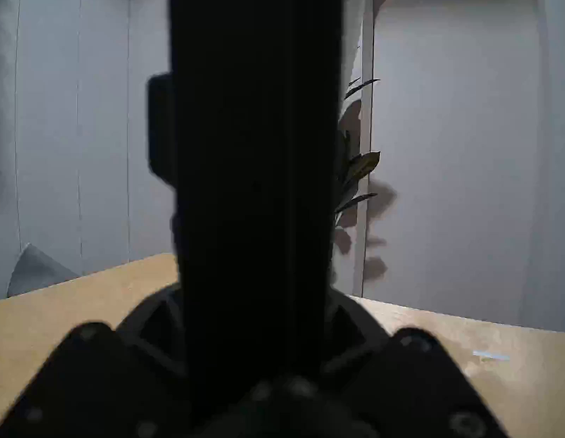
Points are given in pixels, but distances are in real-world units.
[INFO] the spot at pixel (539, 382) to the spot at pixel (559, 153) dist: 1.3 metres.
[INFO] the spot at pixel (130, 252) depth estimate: 2.5 metres.
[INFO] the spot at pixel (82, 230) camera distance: 2.1 metres.
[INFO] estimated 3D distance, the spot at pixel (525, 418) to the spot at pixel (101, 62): 2.6 metres.
